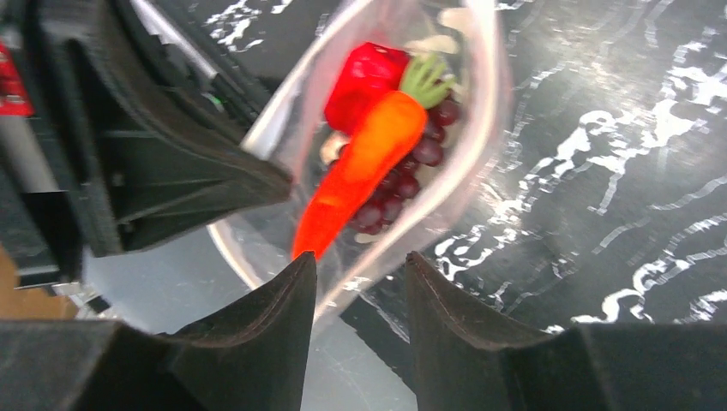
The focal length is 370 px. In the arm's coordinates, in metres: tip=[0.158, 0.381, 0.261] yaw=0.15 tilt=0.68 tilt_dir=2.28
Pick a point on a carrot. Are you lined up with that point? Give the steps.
Carrot: at (389, 128)
Spot straight below the gripper: (456, 158)
Gap right in the picture ≈ -0.023 m
Gap up in the picture ≈ 0.040 m
Picture right, in the arm's axes = (cos(yaw), sin(yaw)) = (cos(0.15), sin(0.15)) = (0.989, 0.149)
Picture up, in the arm's axes = (-sin(yaw), cos(yaw)) = (-0.149, 0.989)
Move = gap right × picture right + gap up × picture up = -0.023 × (0.989, 0.149) + 0.040 × (-0.149, 0.989) = (-0.029, 0.036) m
Target = tip + move = (0.158, 0.381) + (-0.029, 0.036) = (0.129, 0.417) m
Length of the move = √((-0.029)² + 0.036²) = 0.046 m
Lined up (within 0.02 m)? 0.046 ≥ 0.02, so no
